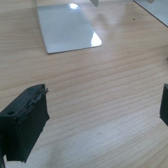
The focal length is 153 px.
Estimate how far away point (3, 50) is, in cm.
20.4
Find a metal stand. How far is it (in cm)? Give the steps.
Pixel: (66, 29)
Edge pixels: (39, 27), (87, 19)
Size in pixels = sqrt((87 - 39)**2 + (27 - 19)**2) = 49 px
Real size ~ 8.3 cm
Distance = focal length * real size / size in pixels = 153 * 8.3 / 49 = 25.9 cm
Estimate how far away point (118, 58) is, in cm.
21.7
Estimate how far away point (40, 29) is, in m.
0.237
